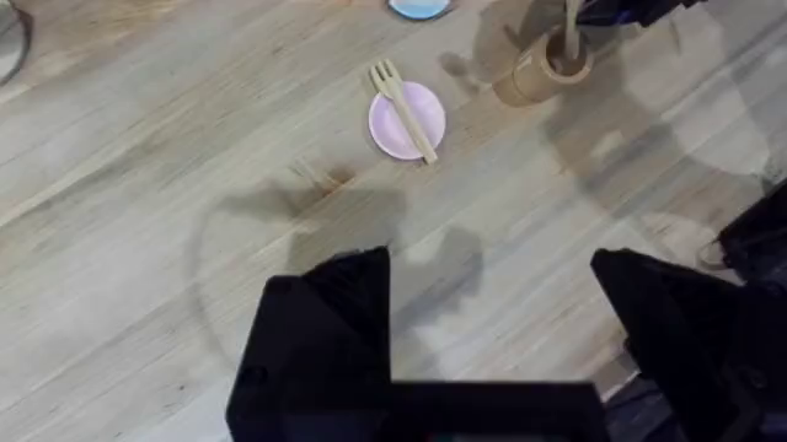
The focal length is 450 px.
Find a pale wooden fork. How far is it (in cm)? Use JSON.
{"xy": [386, 79], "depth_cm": 45.3}
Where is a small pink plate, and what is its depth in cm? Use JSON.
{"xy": [386, 128], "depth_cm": 45.4}
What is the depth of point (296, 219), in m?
0.443
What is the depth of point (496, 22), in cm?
48.2
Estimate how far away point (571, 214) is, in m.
0.493
